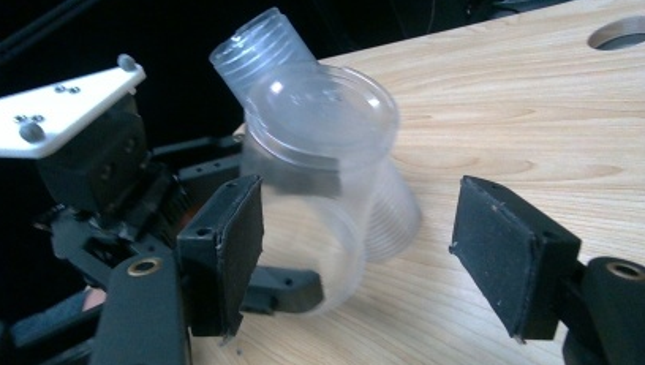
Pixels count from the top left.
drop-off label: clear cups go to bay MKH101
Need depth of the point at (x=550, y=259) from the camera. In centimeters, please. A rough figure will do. Around 7 cm.
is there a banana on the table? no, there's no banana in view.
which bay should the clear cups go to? bay MKH101
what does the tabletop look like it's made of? it looks like it's made of light wood.
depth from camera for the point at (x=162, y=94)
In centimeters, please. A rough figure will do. Estimated at 115 cm.
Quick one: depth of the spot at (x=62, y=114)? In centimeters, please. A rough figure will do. The camera is 14 cm from the spot at (x=62, y=114).
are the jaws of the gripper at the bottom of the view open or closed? the gripper is open.
